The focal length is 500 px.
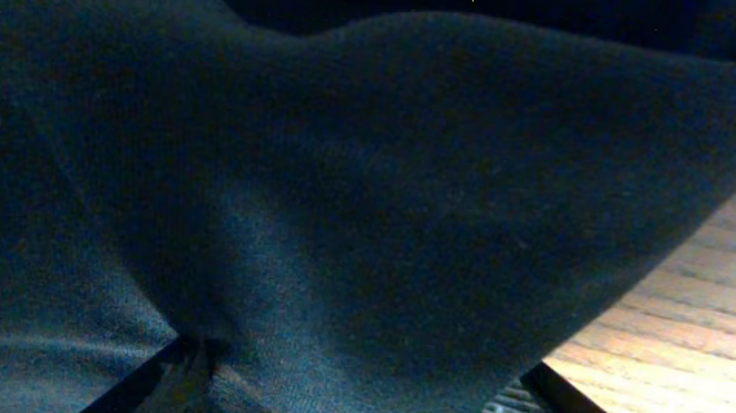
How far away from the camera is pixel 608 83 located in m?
0.07

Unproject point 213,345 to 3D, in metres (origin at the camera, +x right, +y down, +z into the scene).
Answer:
(-0.028, 0.026, 0.091)

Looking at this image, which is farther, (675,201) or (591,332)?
(591,332)

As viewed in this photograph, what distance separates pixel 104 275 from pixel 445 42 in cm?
7.4

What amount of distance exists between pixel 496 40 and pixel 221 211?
0.05 meters

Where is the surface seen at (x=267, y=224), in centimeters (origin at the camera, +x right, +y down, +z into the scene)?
(-1.6, 0.3, 7.9)

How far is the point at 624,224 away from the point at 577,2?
32 mm

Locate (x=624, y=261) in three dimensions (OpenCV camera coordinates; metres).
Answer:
(0.039, 0.008, 0.079)

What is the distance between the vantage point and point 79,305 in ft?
0.32

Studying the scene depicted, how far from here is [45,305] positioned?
9.7 cm

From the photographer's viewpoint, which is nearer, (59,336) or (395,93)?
(395,93)

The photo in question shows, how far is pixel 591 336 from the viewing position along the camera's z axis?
94 millimetres

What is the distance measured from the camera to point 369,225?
0.253ft

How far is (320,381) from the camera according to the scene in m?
0.09

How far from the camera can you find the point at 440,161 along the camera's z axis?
7.2 cm

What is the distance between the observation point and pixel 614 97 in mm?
66

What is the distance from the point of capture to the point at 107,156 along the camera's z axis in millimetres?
79

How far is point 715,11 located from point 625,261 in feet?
0.12

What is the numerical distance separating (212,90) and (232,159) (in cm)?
1.1

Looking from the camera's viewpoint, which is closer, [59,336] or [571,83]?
[571,83]
